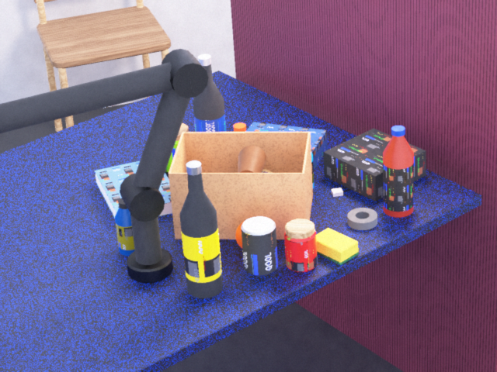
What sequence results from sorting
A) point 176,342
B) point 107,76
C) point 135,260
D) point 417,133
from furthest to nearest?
point 107,76
point 417,133
point 135,260
point 176,342

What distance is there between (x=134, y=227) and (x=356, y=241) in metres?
0.48

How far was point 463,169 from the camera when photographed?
10.176ft

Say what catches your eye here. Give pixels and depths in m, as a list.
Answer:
- cup (251,160): 2.882 m
- can (259,246): 2.694 m

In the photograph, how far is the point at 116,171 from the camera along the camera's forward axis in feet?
10.24

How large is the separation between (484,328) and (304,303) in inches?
30.56

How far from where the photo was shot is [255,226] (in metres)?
2.71

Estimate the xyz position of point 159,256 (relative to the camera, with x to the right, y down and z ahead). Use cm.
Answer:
(-19.1, 15.3, 274.3)

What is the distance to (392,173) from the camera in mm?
2862

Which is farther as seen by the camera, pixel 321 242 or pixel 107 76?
pixel 107 76

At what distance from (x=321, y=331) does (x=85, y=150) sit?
966 mm

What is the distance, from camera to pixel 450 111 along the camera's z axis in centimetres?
306.6

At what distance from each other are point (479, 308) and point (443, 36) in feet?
2.37

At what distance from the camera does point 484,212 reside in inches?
121.94

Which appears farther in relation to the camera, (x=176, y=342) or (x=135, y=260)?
(x=135, y=260)

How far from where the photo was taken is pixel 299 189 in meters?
2.79

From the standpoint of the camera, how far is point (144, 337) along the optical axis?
256.8 centimetres

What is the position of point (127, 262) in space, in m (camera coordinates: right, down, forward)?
(-0.261, 0.165, 2.755)
